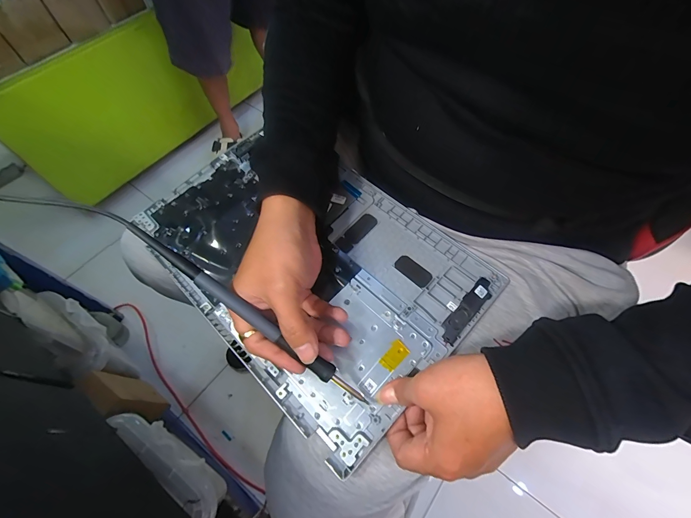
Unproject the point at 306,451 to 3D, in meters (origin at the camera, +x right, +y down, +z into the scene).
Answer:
(-0.034, 0.167, 0.283)

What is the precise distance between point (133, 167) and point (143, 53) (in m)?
0.361

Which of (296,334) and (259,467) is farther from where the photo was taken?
(259,467)

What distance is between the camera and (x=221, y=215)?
1.262ft

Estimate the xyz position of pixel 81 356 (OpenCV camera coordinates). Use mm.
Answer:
(-475, 175, 586)

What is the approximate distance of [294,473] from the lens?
277 mm

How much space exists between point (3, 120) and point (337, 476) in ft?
3.382

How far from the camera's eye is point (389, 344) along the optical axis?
1.002 feet

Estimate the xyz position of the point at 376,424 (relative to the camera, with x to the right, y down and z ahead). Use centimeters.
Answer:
(2.6, 14.2, 27.9)

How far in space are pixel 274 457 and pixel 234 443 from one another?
24.17 inches

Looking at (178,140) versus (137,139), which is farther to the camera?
(178,140)

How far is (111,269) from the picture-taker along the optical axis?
106.2cm

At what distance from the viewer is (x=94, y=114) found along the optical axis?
3.167 ft

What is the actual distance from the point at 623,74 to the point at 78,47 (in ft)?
3.876

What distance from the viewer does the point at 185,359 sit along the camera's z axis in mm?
905

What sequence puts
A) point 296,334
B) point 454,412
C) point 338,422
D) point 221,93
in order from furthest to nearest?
point 221,93, point 338,422, point 296,334, point 454,412

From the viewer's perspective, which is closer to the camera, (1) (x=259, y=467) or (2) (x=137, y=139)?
(1) (x=259, y=467)

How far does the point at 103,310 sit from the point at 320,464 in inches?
33.83

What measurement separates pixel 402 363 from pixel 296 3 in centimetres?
34.8

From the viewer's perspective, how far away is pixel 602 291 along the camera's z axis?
30.8 centimetres

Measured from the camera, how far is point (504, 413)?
205 mm

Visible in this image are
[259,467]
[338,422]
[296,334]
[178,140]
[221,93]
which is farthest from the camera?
[178,140]

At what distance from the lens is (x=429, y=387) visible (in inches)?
9.10
